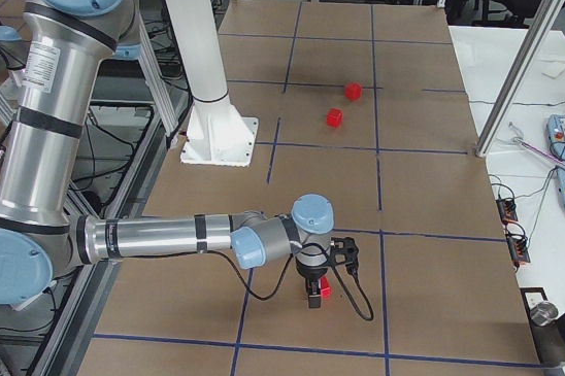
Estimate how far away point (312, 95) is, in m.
1.67
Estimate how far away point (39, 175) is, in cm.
55.0
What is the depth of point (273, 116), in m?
1.58
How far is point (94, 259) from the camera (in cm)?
72.0
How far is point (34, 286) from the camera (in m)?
0.55
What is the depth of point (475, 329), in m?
1.05
